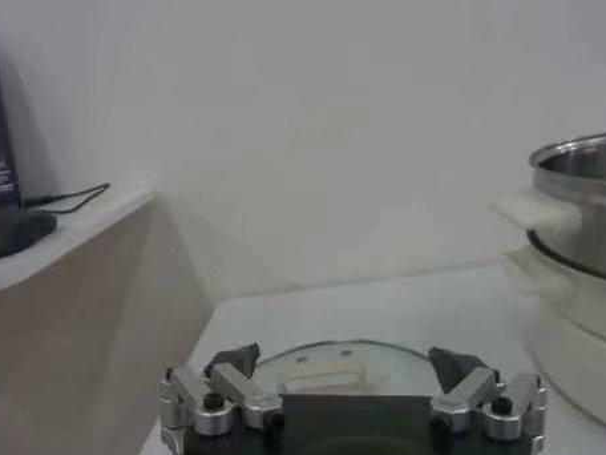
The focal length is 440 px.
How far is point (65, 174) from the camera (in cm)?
69.7
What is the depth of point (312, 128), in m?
0.663
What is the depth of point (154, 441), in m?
0.454
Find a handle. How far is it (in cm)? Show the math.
Pixel: (532, 209)
Opposite edges: (500, 199), (580, 229)
Span in pixels = √((580 − 500)² + (229 − 199)²) = 85 px
Real span ≈ 7.3 cm
Distance = focal length × real span ÷ span in pixels = 440 × 7.3 ÷ 85 = 37.8 cm
